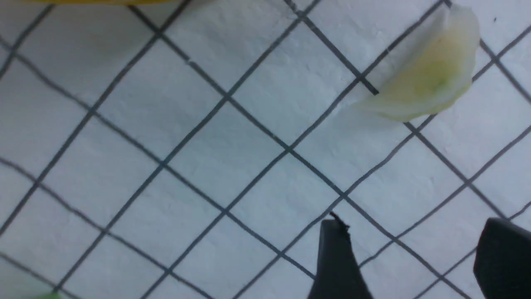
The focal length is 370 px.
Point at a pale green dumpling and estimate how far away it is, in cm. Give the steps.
Location: (425, 88)
Edge pixels: (413, 57), (455, 100)
Span in pixels = √((455 − 413)² + (100 − 57)²) = 60 px
Actual span ≈ 3.0 cm
Distance = focal length × actual span / span in pixels = 370 × 3.0 / 60 = 18.5 cm
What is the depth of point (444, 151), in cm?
18.9
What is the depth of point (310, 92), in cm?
17.7
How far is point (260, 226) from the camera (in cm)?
19.7
